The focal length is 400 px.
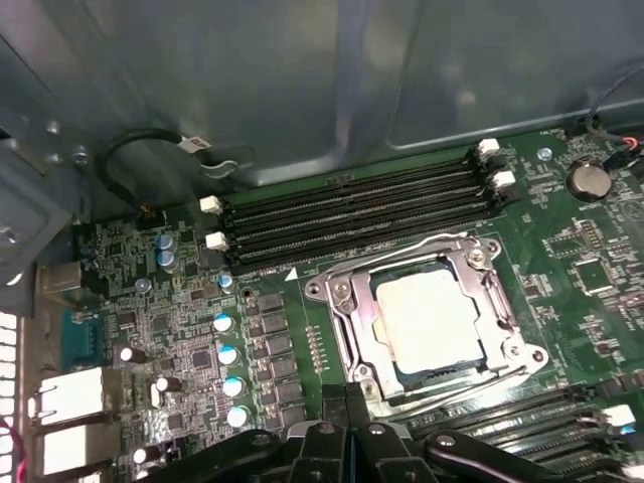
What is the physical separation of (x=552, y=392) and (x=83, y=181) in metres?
0.226

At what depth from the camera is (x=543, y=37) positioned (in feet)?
0.547

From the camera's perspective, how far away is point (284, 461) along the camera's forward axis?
0.342 feet

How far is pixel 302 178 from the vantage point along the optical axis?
220mm

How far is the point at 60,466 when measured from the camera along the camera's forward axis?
0.143 m

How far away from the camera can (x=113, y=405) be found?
16.0 centimetres

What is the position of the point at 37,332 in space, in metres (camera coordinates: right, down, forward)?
(-0.115, 0.036, 0.161)

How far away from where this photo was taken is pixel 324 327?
0.190 m

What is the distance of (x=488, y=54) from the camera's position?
16.9 centimetres

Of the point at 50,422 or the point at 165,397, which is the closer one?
the point at 50,422

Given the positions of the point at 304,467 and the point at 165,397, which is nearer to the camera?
the point at 304,467

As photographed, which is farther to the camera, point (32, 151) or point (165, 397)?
point (165, 397)

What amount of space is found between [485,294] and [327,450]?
0.124 meters

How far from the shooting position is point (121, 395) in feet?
0.561

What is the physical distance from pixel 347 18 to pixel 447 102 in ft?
0.249

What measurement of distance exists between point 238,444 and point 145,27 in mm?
127

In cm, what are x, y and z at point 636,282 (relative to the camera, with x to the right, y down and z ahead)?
(16.0, 1.8, 19.9)

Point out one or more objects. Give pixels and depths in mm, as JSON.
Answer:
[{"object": "cpu cover", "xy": [492, 293], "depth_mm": 191}]
